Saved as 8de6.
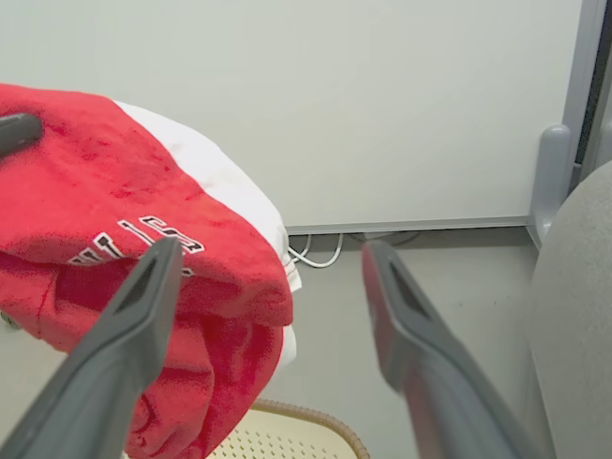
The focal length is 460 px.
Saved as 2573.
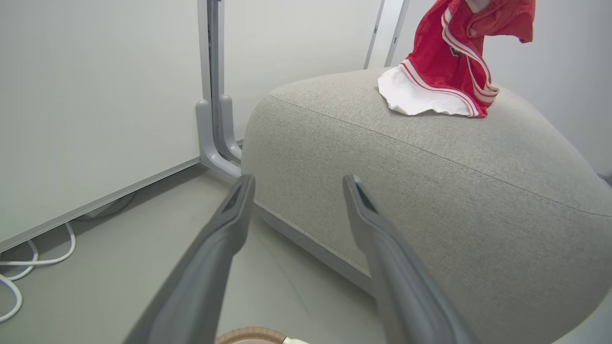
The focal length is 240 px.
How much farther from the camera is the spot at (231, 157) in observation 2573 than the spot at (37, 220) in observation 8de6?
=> 59.0 centimetres
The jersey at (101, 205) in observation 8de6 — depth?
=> about 14.8 centimetres
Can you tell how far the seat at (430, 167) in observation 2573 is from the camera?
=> about 28.4 centimetres
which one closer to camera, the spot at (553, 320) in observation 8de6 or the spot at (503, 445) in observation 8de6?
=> the spot at (503, 445) in observation 8de6
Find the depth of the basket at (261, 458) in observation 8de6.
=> about 51.5 centimetres
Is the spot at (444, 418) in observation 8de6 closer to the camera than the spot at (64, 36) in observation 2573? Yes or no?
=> yes
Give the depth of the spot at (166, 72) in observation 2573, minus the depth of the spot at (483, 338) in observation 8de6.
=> -19.6 centimetres
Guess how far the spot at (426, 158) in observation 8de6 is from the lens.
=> about 74.4 centimetres
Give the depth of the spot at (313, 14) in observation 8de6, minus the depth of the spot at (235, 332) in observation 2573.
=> 37.5 centimetres
